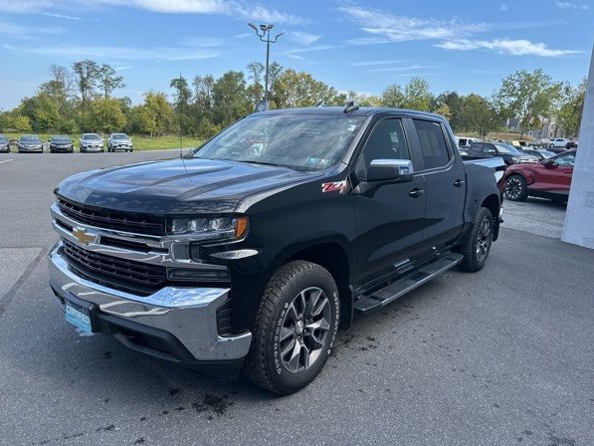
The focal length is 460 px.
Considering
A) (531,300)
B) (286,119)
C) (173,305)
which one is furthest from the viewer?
(531,300)

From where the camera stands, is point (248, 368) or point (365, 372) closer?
point (248, 368)

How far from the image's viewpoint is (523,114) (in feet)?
198

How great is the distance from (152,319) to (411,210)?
2.47 m

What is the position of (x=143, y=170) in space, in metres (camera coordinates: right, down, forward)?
(-1.09, -0.37, 3.30)

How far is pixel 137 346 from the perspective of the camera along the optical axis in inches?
107

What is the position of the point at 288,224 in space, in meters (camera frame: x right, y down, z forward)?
(-0.05, 0.01, 2.82)

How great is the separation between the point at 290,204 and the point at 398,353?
5.46 feet

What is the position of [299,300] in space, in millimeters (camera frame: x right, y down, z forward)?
(19, 501, 3021)

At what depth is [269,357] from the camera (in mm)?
2793

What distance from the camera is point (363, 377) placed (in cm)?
331

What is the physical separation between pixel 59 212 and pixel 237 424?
190cm

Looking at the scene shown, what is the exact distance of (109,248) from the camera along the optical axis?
2727 millimetres

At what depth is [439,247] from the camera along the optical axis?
494 centimetres

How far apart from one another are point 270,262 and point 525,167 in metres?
13.5

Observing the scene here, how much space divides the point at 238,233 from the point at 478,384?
2060 mm

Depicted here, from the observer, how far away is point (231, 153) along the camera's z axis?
4.02m

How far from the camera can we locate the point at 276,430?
2.69 m

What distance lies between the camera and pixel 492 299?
5083 mm

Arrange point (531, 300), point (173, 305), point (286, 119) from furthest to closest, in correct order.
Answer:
point (531, 300)
point (286, 119)
point (173, 305)

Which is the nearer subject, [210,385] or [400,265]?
[210,385]

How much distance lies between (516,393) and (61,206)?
11.2ft

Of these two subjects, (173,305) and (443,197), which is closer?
(173,305)
